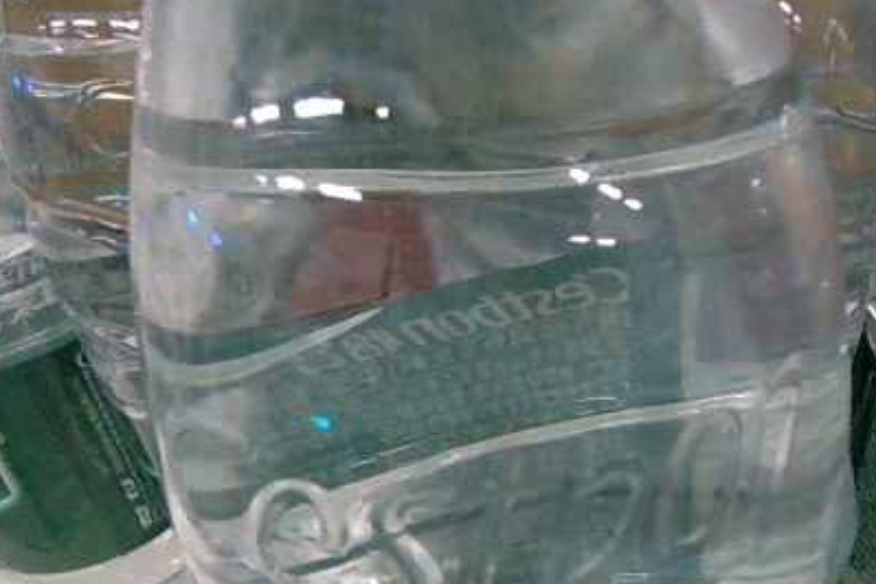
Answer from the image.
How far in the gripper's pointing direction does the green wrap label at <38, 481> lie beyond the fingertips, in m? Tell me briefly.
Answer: Roughly 0.058 m ahead of the tips.
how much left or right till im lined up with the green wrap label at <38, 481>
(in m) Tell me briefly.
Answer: From here, 0.108 m to the left.
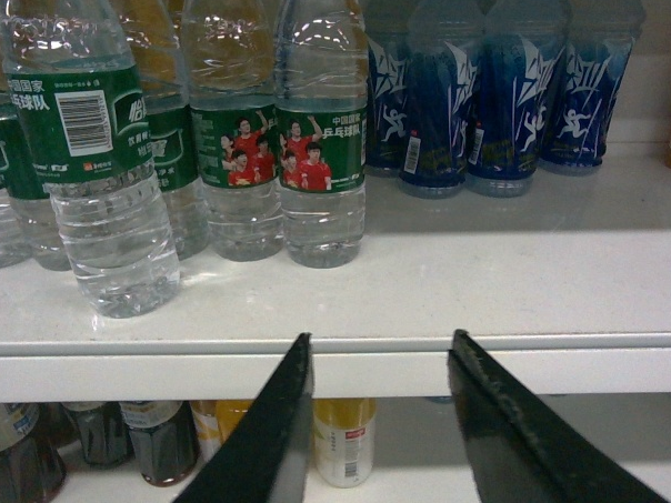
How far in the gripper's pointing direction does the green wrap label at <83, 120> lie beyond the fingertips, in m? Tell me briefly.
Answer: Roughly 0.142 m ahead of the tips.
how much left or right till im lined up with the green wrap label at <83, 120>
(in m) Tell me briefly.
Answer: From here, 0.134 m to the left.
